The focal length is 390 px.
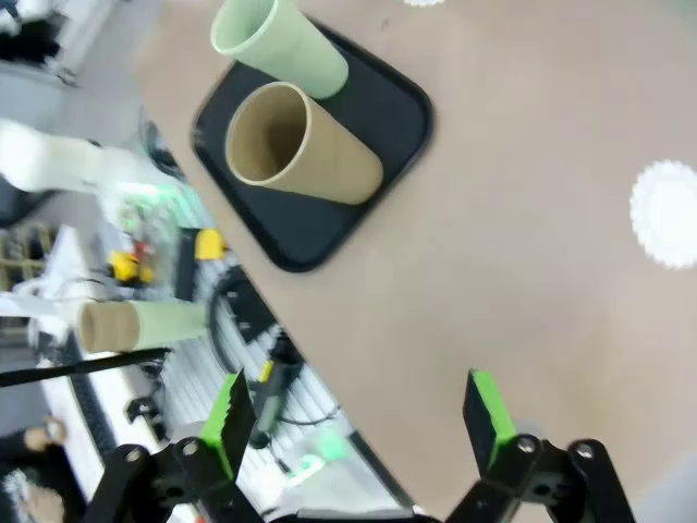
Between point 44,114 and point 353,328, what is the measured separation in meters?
4.551

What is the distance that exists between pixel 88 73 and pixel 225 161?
3619 millimetres

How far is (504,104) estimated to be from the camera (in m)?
0.359

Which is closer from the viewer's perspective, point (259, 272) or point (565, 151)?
point (565, 151)

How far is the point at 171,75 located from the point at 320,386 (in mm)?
621

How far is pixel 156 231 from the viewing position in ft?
2.706

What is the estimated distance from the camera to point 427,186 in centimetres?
39.8

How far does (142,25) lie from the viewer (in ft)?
7.799

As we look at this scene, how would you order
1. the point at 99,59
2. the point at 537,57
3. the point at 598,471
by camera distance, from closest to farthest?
the point at 598,471
the point at 537,57
the point at 99,59

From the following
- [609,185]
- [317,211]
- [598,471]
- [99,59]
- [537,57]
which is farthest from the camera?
[99,59]

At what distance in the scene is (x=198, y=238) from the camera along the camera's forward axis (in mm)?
748

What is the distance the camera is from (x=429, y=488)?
387 mm

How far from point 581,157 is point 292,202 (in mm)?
328

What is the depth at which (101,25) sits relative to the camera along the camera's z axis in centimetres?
281.1

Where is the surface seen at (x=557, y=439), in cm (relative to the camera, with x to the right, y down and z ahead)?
(20.4, 16.3, 33.1)

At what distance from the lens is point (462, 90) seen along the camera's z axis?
380 mm

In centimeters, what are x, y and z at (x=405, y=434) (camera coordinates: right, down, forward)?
(6.0, 17.3, 40.2)

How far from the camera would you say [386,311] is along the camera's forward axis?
1.368ft

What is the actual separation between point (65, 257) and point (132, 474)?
1.217 m

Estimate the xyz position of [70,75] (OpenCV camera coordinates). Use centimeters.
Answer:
(-286.7, -202.9, 296.9)

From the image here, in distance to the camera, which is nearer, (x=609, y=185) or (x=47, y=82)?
(x=609, y=185)

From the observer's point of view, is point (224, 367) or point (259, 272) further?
point (224, 367)

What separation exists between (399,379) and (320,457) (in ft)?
0.920
